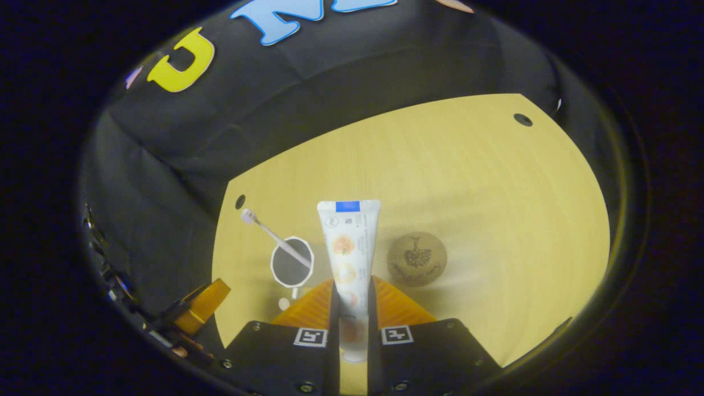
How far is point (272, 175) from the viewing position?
0.491 meters

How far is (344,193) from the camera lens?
1.160 feet

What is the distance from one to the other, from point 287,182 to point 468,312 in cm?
46.8

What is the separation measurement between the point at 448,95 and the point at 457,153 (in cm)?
26.9

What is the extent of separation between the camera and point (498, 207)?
0.225 m

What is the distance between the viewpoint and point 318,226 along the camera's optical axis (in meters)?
0.330

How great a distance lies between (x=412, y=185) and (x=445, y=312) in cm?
23.3

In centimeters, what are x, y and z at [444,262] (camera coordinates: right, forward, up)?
(12.7, 21.7, -9.5)

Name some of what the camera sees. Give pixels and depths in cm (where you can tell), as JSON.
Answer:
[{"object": "white cup", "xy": [292, 262], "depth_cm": 22.0}, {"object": "round cork coaster", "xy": [416, 258], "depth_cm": 23.5}, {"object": "pale toothbrush", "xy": [271, 234]}, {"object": "white toothpaste tube", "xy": [349, 246], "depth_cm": 12.2}]

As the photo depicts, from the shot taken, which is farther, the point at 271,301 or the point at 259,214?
the point at 259,214

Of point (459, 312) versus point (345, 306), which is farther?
point (459, 312)

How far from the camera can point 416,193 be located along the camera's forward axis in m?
0.297

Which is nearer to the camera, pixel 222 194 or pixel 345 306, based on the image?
pixel 345 306

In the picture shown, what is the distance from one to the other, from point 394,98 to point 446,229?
0.414 metres

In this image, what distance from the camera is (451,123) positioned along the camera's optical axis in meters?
0.349

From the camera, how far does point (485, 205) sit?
237mm

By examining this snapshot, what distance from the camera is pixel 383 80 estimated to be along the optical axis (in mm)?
392

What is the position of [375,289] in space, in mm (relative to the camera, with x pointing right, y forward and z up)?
(18, 120, -74)
